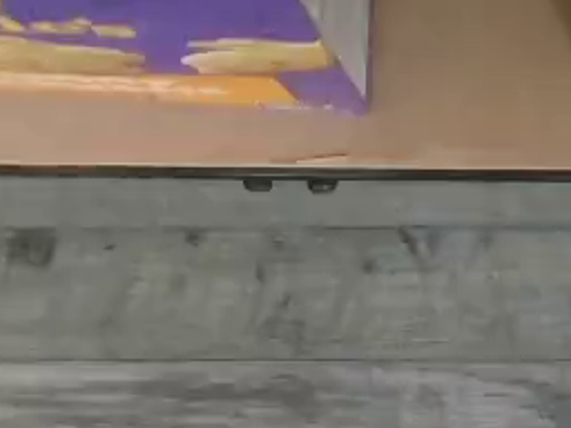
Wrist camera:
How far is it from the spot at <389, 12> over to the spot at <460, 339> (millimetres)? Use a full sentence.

Measured point to point, the spot at <389, 12> and the spot at <460, 339> are 125 millimetres apart.

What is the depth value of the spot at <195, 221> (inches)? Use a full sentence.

In camera coordinates, the spot at <195, 221> has a depth of 19.0 inches.

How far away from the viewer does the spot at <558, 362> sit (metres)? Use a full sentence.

The spot at <558, 362> has a depth from the camera of 0.461 metres.

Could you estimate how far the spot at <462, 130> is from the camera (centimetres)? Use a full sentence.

In this image, the depth of the spot at <462, 130> is roughly 40.3 centimetres.

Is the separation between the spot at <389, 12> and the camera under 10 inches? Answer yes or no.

no

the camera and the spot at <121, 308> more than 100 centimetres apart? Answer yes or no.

no

